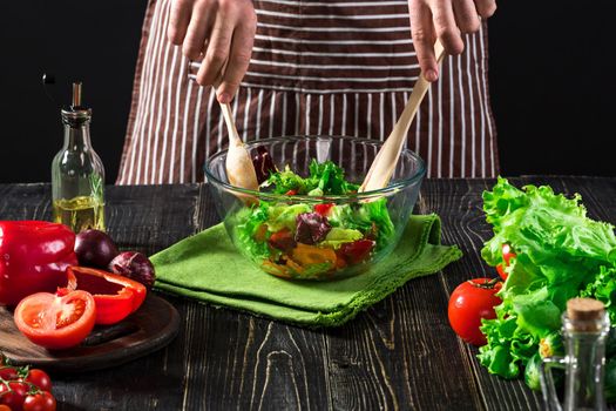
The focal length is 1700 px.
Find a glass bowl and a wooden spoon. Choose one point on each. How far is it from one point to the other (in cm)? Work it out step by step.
Glass bowl: pixel (334, 221), depth: about 187.8 cm
Wooden spoon: pixel (398, 135), depth: about 196.7 cm
Offset in the image plane: about 12.3 cm
Depth offset = 196.7 - 187.8 = 8.9 cm
Straight-line distance = sqrt(offset in the image plane^2 + depth offset^2) = sqrt(12.3^2 + 8.9^2) = 15.2 cm
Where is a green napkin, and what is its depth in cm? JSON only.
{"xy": [288, 297], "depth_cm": 186.7}
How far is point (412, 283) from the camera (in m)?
1.94
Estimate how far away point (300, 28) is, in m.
2.41
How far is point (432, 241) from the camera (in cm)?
206.8
